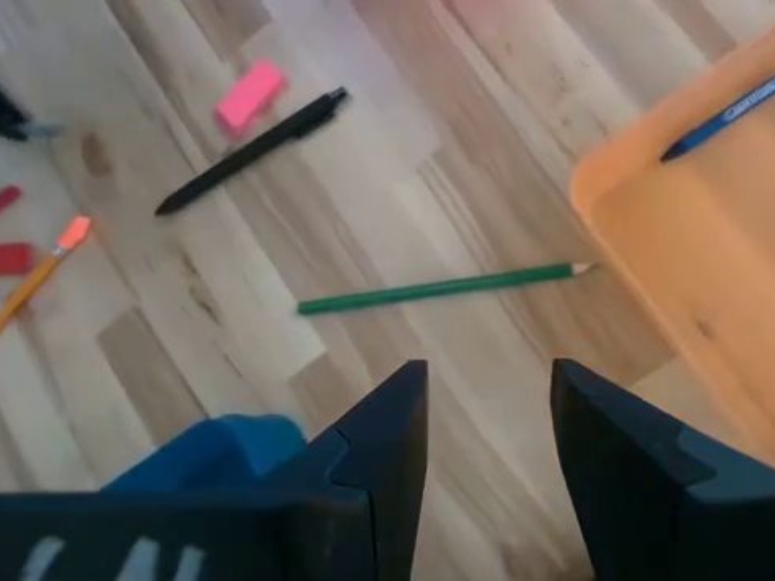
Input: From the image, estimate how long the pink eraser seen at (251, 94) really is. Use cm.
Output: 5.0 cm
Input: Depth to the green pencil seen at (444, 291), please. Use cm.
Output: 30.1 cm
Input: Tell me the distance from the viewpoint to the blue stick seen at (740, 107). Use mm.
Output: 269 mm
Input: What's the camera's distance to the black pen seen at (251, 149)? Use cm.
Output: 32.3 cm
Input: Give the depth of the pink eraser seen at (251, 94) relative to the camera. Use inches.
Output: 12.8 in
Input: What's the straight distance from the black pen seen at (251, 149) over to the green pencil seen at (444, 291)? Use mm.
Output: 150 mm
